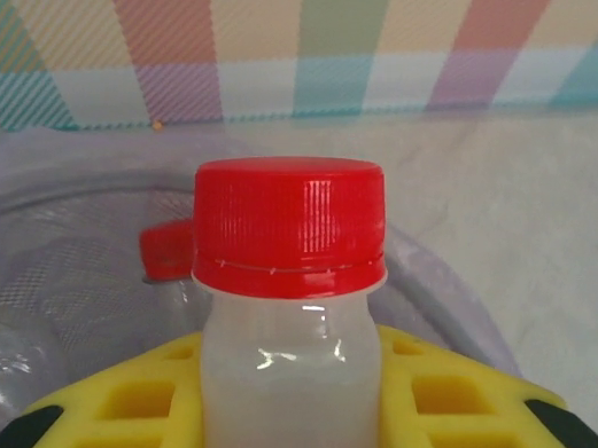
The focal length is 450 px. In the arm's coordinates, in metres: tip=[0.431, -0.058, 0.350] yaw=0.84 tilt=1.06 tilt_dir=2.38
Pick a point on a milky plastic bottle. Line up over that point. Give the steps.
Milky plastic bottle: at (287, 366)
Going straight down, the gripper lands at: (289, 355)
Error right in the picture ≈ -0.002 m
Error up in the picture ≈ -0.008 m
Picture right, in the arm's axes = (cos(yaw), sin(yaw)) = (cos(0.84), sin(0.84)) = (0.667, 0.745)
Picture up, in the arm's axes = (-sin(yaw), cos(yaw)) = (-0.745, 0.667)
Move = error right * picture right + error up * picture up = -0.002 * (0.667, 0.745) + (-0.008) * (-0.745, 0.667) = (0.005, -0.007) m
New position = tip + move = (0.431, -0.058) + (0.005, -0.007) = (0.436, -0.065) m
Length of the move = sqrt(0.005^2 + (-0.007)^2) = 0.009 m
Lined up before moving (within 0.02 m)? 0.009 < 0.02, so yes
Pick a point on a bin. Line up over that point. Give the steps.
Bin: at (29, 252)
Going straight down, the gripper lands at: (289, 355)
Error right in the picture ≈ -0.103 m
Error up in the picture ≈ 0.059 m
Picture right, in the arm's axes = (cos(yaw), sin(yaw)) = (cos(0.84), sin(0.84)) = (0.667, 0.745)
Picture up, in the arm's axes = (-sin(yaw), cos(yaw)) = (-0.745, 0.667)
Move = error right * picture right + error up * picture up = -0.103 * (0.667, 0.745) + 0.059 * (-0.745, 0.667) = (-0.113, -0.037) m
New position = tip + move = (0.431, -0.058) + (-0.113, -0.037) = (0.318, -0.095) m
Length of the move = sqrt((-0.113)^2 + (-0.037)^2) = 0.119 m
Lined up before moving (within 0.02 m)? 0.119 >= 0.02, so no
